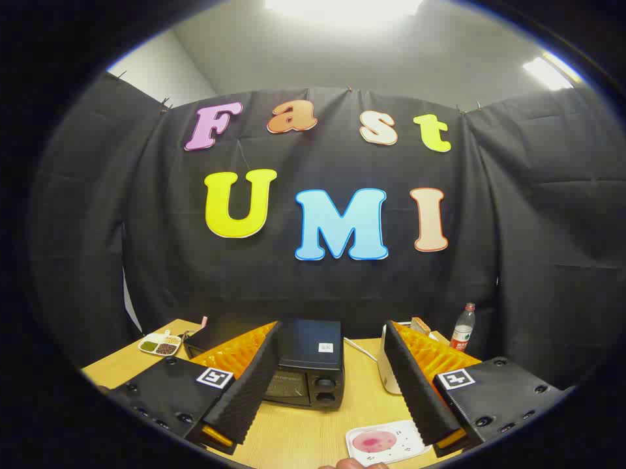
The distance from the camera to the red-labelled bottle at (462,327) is 44.0 centimetres.
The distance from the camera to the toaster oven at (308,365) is 30.0 centimetres.
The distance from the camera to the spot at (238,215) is 79.3 centimetres.
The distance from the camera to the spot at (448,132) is 77.4 centimetres.
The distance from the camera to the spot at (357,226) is 76.8 centimetres.
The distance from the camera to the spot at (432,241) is 74.5 centimetres.
